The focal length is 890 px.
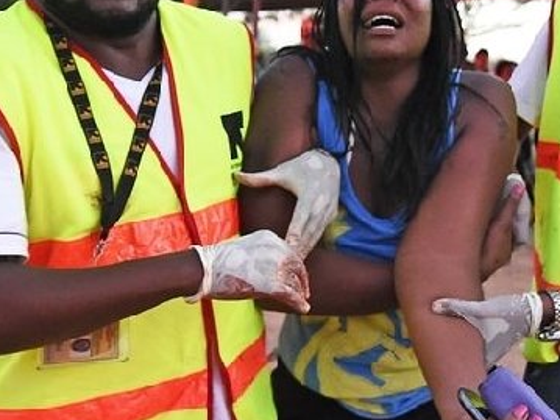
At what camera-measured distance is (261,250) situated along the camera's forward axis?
153 centimetres

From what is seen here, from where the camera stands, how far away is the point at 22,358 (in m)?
1.53

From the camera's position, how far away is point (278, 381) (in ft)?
6.97

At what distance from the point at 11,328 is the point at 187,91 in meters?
0.55

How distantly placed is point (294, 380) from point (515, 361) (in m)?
3.58

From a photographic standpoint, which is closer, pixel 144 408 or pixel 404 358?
pixel 144 408

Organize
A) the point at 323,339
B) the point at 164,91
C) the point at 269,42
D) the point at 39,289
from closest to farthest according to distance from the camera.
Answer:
1. the point at 39,289
2. the point at 164,91
3. the point at 323,339
4. the point at 269,42

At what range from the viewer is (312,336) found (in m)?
1.98

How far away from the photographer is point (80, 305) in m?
1.37

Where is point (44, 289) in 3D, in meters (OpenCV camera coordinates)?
(-0.35, 0.12, 1.36)

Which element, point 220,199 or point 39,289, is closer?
point 39,289

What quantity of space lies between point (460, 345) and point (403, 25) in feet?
2.19

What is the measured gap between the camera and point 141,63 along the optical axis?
1.67 metres

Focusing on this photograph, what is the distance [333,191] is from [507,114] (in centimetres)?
48

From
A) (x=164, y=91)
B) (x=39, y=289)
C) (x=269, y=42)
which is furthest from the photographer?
(x=269, y=42)

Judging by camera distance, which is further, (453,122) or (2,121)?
(453,122)

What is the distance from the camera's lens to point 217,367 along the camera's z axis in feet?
5.50

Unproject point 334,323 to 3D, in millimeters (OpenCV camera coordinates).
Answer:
(119, 248, 1932)

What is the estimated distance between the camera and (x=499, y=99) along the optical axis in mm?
1955

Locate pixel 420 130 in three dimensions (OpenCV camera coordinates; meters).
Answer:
(0.30, -0.17, 1.87)

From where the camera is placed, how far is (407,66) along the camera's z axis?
192cm

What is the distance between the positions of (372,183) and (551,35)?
2.15 ft

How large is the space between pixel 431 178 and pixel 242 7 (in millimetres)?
15209
